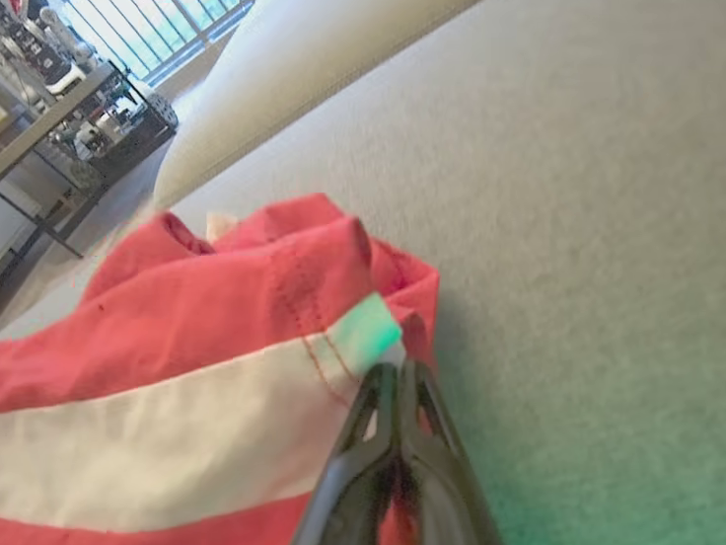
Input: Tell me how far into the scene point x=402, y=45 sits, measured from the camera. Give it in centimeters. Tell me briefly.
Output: Judging by eye, point x=402, y=45 is 55.4 centimeters from the camera.
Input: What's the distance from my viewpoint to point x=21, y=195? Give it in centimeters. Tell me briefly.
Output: Looking through the camera, point x=21, y=195 is about 280.2 centimeters away.
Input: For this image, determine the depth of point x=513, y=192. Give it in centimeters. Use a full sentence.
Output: In this image, the depth of point x=513, y=192 is roughly 17.6 centimeters.
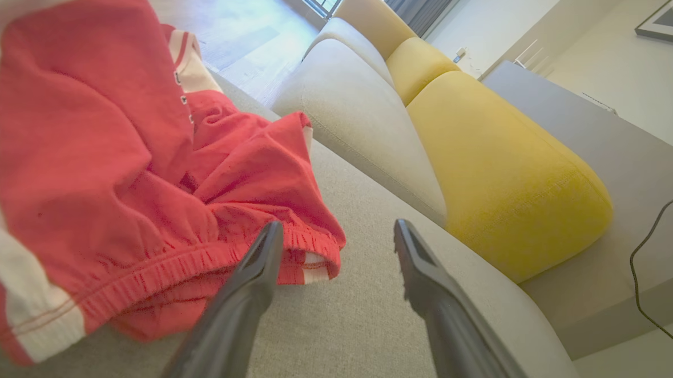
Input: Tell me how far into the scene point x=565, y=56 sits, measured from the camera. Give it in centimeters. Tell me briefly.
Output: Judging by eye, point x=565, y=56 is 166.5 centimeters from the camera.
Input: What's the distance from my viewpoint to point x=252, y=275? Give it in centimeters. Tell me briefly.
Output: Looking through the camera, point x=252, y=275 is about 7.7 centimeters away.
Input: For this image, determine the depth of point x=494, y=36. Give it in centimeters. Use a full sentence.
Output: In this image, the depth of point x=494, y=36 is roughly 193.8 centimeters.
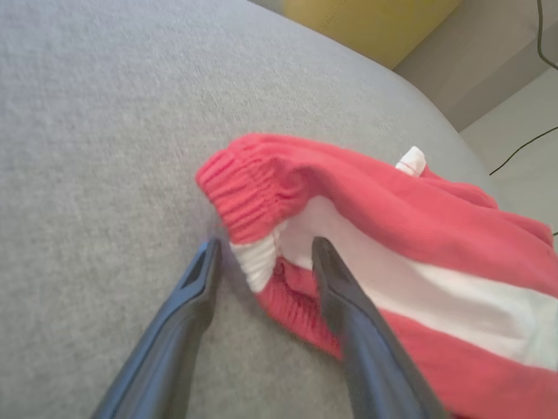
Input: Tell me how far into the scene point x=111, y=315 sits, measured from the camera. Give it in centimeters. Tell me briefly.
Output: Judging by eye, point x=111, y=315 is 7.6 centimeters from the camera.
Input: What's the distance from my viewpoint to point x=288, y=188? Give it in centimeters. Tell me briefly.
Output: Looking through the camera, point x=288, y=188 is about 9.4 centimeters away.
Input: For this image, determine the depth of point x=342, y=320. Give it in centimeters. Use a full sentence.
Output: In this image, the depth of point x=342, y=320 is roughly 7.7 centimeters.
